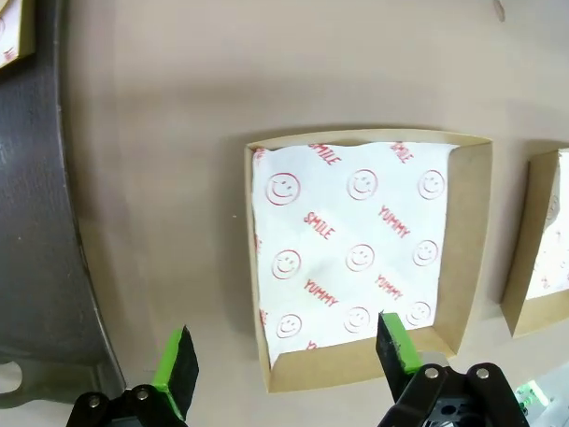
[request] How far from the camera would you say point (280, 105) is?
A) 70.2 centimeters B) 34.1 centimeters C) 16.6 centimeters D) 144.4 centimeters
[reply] C
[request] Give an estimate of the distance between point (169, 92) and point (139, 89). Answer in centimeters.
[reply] 1.6 centimeters
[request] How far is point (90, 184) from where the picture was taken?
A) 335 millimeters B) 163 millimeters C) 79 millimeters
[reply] B
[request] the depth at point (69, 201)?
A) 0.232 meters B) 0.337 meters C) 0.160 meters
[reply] C
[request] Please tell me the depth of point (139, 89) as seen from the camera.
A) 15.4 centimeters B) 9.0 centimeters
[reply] A
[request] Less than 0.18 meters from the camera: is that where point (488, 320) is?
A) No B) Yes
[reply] A
